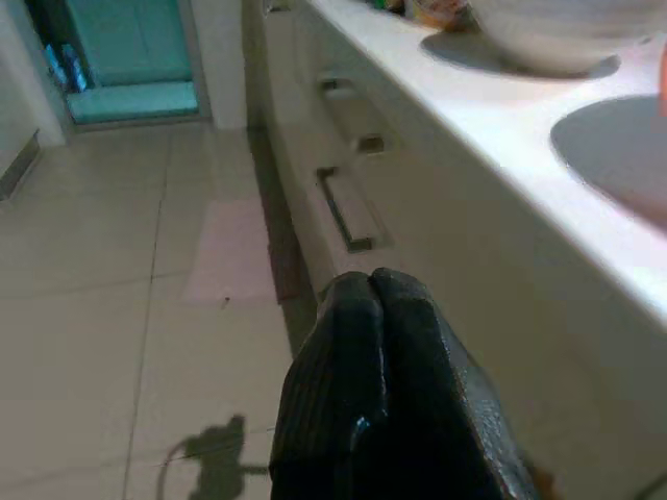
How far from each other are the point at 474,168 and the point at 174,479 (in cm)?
85.7

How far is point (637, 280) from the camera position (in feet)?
0.498

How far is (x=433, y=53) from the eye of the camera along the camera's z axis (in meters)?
0.380

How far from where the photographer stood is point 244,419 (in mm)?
909

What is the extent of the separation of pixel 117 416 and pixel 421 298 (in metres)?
1.024

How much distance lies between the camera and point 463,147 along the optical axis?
0.811 ft

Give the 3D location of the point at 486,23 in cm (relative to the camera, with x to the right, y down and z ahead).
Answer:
(11.1, -17.3, 32.0)

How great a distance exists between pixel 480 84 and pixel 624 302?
8.64 inches

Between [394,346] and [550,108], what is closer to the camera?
[394,346]

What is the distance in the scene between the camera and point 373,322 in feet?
0.238

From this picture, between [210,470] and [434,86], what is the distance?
0.824 metres

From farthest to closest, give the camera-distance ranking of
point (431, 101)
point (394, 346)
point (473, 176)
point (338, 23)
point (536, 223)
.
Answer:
point (338, 23)
point (431, 101)
point (473, 176)
point (536, 223)
point (394, 346)

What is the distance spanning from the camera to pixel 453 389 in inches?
2.40

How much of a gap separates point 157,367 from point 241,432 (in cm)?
26.9

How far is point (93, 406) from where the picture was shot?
925 mm

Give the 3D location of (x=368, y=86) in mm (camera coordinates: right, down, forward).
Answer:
(27, -156, 401)

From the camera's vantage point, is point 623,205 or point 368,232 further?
point 368,232

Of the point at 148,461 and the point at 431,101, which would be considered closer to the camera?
the point at 431,101

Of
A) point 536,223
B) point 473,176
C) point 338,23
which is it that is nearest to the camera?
point 536,223

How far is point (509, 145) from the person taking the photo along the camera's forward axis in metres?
0.237

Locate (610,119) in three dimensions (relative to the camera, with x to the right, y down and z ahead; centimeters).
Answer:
(17.5, -8.6, 27.4)

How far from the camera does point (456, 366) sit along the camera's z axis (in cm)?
6.5

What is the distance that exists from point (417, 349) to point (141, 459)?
3.174 feet
